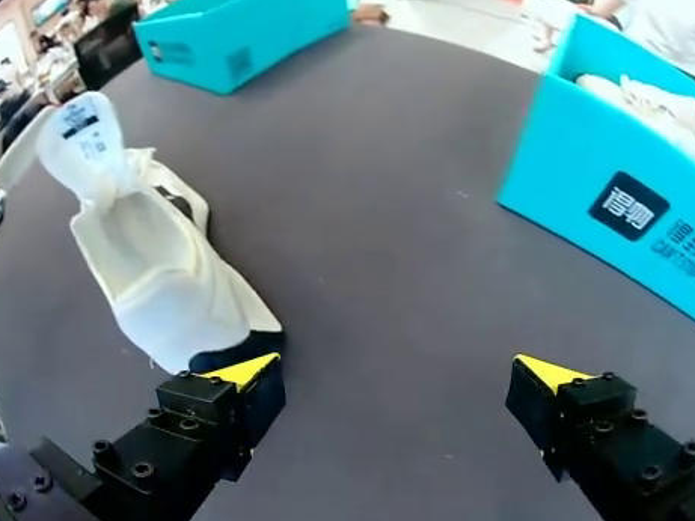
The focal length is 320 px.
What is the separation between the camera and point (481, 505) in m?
0.154

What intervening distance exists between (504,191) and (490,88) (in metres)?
0.221

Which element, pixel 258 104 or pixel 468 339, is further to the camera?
pixel 258 104

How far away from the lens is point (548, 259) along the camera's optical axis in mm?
235

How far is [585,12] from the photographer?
0.682 m

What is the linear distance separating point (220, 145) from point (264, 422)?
0.342 m

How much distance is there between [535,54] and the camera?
1.960 meters

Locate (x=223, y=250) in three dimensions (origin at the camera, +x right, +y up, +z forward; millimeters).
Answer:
(-113, 8, 274)

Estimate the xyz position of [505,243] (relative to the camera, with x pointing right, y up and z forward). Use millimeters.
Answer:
(135, 14, 248)

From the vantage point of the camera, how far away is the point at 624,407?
0.053 m

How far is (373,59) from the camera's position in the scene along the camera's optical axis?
1.386 ft

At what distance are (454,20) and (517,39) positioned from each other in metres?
0.661

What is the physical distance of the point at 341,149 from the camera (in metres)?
0.320

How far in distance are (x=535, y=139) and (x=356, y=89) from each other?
265 millimetres

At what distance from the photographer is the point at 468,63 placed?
1.323ft

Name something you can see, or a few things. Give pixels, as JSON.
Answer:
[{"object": "sneaker", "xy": [151, 253]}]

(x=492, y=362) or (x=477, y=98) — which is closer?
(x=492, y=362)

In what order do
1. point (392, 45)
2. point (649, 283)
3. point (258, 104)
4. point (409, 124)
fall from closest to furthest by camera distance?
point (649, 283)
point (409, 124)
point (258, 104)
point (392, 45)
